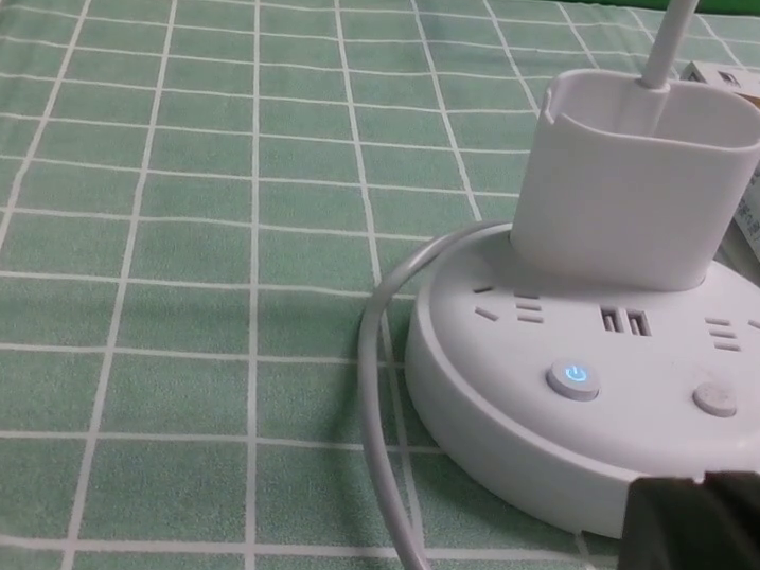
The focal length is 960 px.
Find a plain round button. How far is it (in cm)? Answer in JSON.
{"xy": [714, 397], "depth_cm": 28.5}
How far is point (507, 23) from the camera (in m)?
0.590
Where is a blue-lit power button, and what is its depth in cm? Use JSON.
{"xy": [572, 379], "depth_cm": 28.6}
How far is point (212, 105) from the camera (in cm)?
47.7
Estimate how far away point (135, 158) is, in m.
0.432
